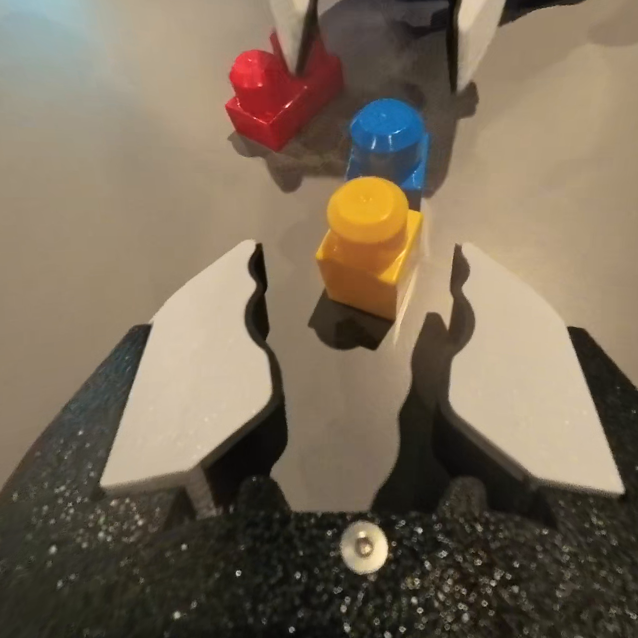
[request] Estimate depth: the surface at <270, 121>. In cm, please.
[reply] The surface at <270, 121> sits about 19.3 cm away.
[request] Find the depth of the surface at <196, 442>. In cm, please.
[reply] 7.1 cm.
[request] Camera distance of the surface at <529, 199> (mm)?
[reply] It's roughly 176 mm from the lens.
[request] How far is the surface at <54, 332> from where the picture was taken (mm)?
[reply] Roughly 193 mm from the viewpoint.
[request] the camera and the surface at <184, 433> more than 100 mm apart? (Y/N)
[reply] N.
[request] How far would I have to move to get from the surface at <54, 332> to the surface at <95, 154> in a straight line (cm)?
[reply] About 10.7 cm apart.
